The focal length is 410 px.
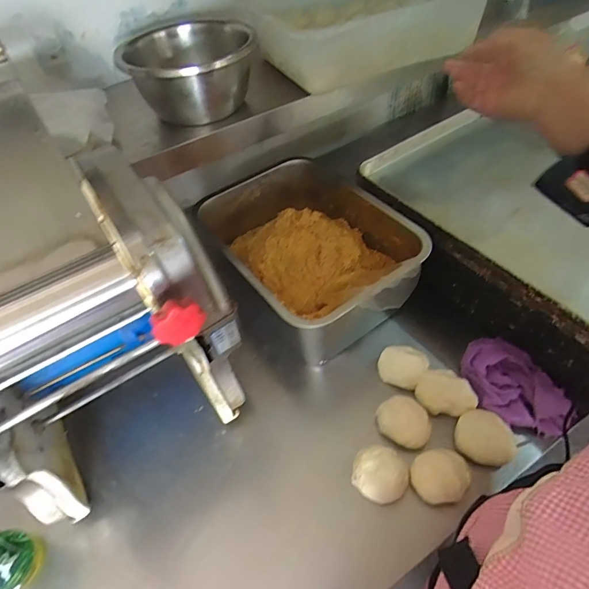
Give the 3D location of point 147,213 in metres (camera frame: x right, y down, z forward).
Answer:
(-0.134, -0.074, 0.373)

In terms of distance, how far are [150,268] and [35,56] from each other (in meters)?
0.537

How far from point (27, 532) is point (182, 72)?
2.085 ft

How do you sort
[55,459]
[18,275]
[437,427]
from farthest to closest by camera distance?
[437,427], [55,459], [18,275]

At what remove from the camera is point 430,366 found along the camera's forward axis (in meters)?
0.617

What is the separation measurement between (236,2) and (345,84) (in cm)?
60.3

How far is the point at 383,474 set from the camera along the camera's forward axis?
0.509m

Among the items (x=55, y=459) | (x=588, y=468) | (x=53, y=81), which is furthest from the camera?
(x=53, y=81)

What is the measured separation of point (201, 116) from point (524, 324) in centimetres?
56.0

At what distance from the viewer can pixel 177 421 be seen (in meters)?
0.632

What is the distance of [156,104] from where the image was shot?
0.580 m

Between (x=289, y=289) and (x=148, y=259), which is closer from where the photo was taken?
(x=148, y=259)

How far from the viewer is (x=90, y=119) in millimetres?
576

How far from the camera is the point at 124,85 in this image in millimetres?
621

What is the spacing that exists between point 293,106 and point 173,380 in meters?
0.483

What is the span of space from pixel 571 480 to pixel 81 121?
2.190 feet

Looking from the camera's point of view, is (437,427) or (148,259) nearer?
(148,259)

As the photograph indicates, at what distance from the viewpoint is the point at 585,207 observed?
392 millimetres

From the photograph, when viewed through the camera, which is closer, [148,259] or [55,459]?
[148,259]

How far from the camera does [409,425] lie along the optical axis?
1.842 feet

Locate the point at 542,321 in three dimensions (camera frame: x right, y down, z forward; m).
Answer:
(0.345, 0.037, 0.572)

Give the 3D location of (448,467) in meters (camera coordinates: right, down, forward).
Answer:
(0.190, 0.214, 0.507)

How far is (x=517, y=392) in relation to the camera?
58.2 centimetres
